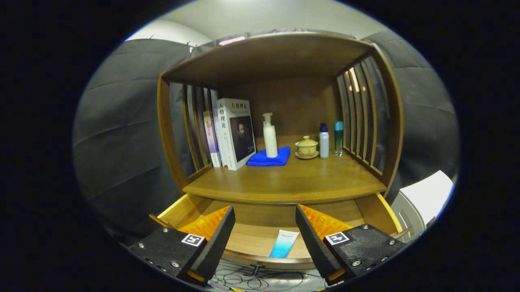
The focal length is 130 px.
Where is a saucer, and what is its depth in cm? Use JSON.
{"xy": [307, 157], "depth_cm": 45.1}
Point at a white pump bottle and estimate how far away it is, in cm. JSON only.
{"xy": [269, 133], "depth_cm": 47.8}
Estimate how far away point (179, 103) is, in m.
0.859
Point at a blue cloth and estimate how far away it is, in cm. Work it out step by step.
Position in the image: (258, 160)
Edges: (249, 160), (289, 155)
Size in pixels = √((289 - 249)² + (160 - 155)²) = 40 px
Physical size ≈ 15.0 cm
Distance from the camera = focal length · physical size / size in pixels = 130 · 15.0 / 40 = 48.8 cm
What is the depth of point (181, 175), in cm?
33.2
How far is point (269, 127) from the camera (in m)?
0.478
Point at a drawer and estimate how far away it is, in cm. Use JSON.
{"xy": [262, 218], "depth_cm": 32.9}
